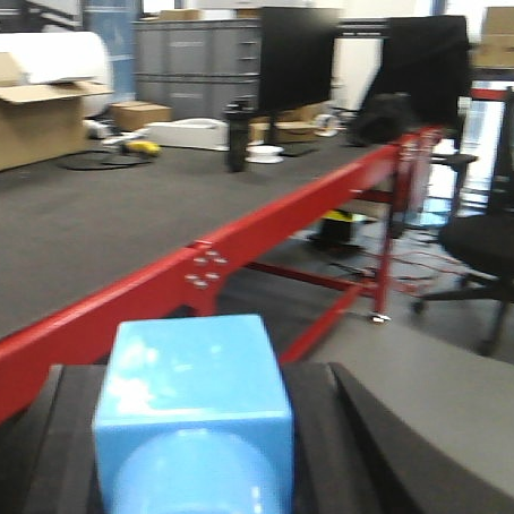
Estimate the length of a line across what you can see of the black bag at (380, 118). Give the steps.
True size ≈ 21.9 cm
Endpoints: (351, 122), (413, 114)
Size in pixels = sqrt((413 - 351)^2 + (122 - 114)^2) = 63 px
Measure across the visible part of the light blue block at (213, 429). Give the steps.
True size ≈ 3.1 cm
Endpoints: (94, 431), (291, 428)
Size in pixels = sqrt((291 - 94)^2 + (431 - 428)^2) = 197 px
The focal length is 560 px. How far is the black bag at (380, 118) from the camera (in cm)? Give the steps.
Distance from the camera = focal length * true size / size in pixels = 560 * 21.9 / 63 = 194.7 cm
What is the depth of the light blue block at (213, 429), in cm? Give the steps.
Distance from the camera = focal length * true size / size in pixels = 560 * 3.1 / 197 = 8.8 cm
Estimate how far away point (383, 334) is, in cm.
213.3
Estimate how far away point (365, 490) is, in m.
0.086
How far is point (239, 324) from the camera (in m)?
0.116
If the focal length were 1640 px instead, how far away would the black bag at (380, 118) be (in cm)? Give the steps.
Distance from the camera = focal length * true size / size in pixels = 1640 * 21.9 / 63 = 570.1 cm
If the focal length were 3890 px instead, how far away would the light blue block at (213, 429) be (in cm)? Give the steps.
Distance from the camera = focal length * true size / size in pixels = 3890 * 3.1 / 197 = 61.2 cm
